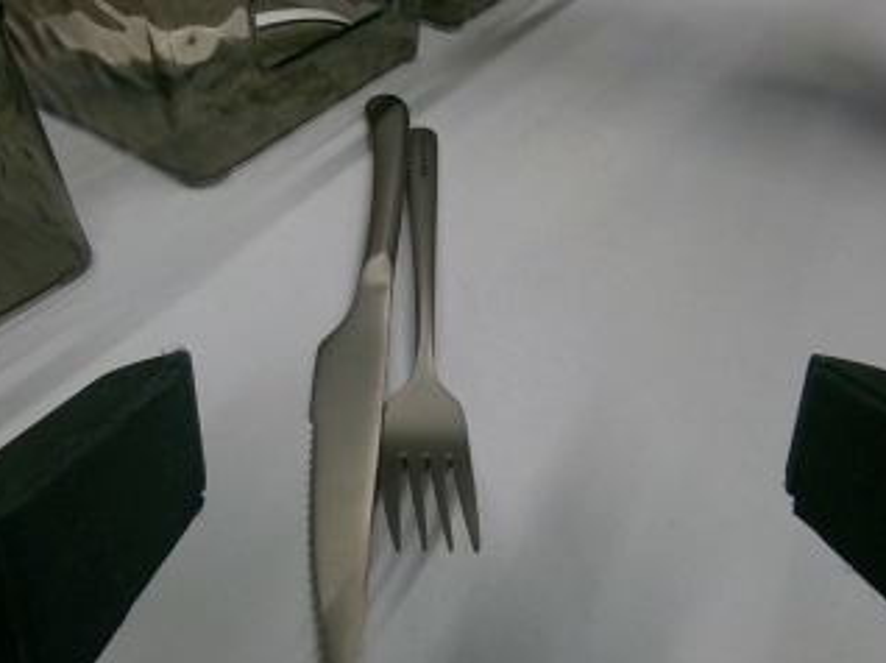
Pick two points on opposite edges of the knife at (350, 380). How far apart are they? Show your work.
Physical size ≈ 1.9 cm
Edges: (316, 377), (382, 383)
Apparent size = √((382 - 316)² + (383 - 377)²) = 66 px
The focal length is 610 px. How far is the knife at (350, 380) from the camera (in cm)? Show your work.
Depth = focal length · physical size / apparent size = 610 · 1.9 / 66 = 17.6 cm
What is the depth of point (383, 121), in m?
0.255
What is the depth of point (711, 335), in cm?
20.5
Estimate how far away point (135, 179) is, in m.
0.222
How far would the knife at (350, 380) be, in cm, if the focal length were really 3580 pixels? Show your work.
Depth = focal length · physical size / apparent size = 3580 · 1.9 / 66 = 103.1 cm
